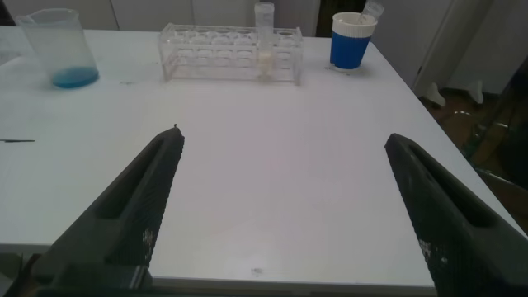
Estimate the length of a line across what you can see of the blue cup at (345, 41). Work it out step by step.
Physical size ≈ 6.5 cm
Edge pixels: (331, 40), (368, 43)
Size in the image = √((368 − 331)² + (43 − 40)²) = 37 px
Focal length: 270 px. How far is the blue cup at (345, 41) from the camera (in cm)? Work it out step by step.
Distance from the camera = focal length × physical size ÷ size in the image = 270 × 6.5 ÷ 37 = 47.4 cm
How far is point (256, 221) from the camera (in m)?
0.26
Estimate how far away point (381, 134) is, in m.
0.37
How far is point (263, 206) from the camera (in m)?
0.27
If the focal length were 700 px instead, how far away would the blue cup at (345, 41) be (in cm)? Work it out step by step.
Distance from the camera = focal length × physical size ÷ size in the image = 700 × 6.5 ÷ 37 = 123.0 cm
